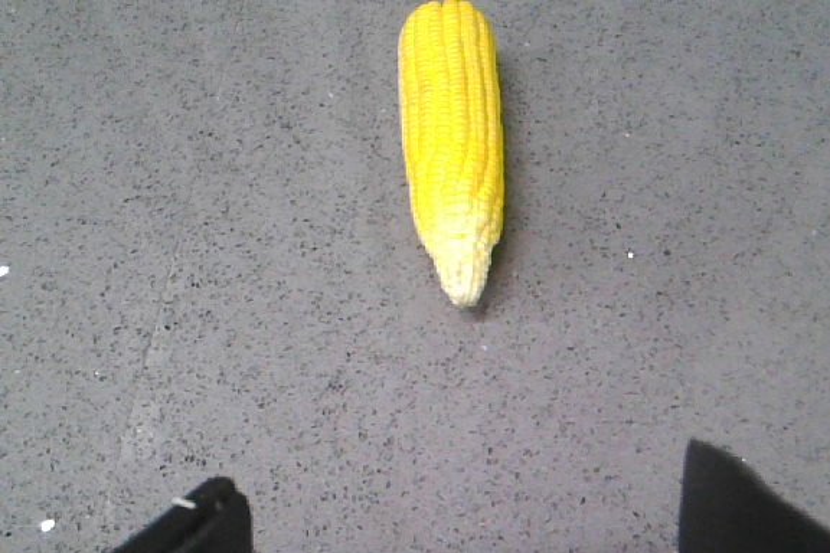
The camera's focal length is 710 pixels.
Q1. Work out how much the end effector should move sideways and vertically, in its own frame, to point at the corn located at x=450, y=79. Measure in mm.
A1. 8 mm to the left and 63 mm up.

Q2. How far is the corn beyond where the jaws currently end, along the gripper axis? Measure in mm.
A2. Approx. 262 mm.

